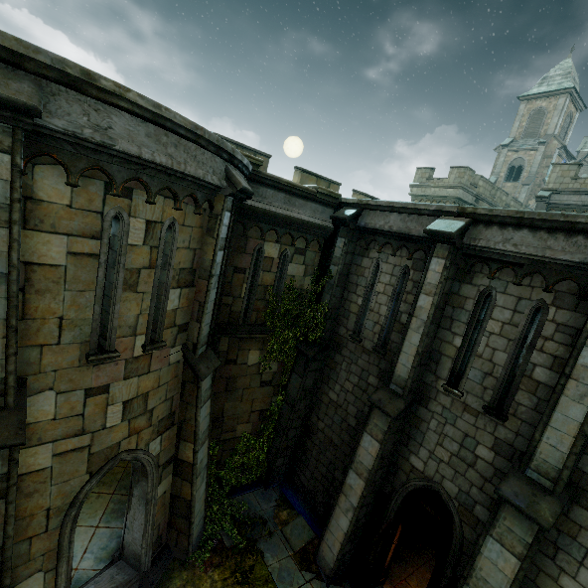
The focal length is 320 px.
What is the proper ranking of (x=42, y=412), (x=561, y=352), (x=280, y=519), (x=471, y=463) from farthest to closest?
(x=280, y=519)
(x=471, y=463)
(x=561, y=352)
(x=42, y=412)

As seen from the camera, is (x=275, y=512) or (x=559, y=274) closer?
(x=559, y=274)

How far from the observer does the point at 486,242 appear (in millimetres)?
7029

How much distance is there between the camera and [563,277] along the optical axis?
6076 mm

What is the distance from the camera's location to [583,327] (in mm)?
5542

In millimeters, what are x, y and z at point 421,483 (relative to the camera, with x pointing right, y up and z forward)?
(3161, -4694, 7815)

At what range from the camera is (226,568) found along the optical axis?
8.35 m

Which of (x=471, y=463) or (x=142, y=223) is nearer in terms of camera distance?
(x=142, y=223)

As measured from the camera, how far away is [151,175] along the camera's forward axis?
17.2 ft

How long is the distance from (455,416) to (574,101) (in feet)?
164

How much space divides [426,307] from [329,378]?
4395 mm

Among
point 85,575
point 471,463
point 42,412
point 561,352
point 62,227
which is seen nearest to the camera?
point 62,227

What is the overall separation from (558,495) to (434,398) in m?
2.78

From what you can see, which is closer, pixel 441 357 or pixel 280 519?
pixel 441 357

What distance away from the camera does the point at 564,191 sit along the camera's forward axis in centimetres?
1842

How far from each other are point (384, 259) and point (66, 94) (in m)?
7.88

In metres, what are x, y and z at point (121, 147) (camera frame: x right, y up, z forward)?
(-2.50, 2.12, 4.62)

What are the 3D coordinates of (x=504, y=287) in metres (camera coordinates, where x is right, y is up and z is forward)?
(4.54, 0.13, 6.91)

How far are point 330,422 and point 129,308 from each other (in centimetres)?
742

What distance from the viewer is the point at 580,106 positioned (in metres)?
39.5

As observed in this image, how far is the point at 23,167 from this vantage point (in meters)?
4.12

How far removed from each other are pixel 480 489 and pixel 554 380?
285 centimetres

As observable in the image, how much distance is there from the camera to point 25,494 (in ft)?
17.0
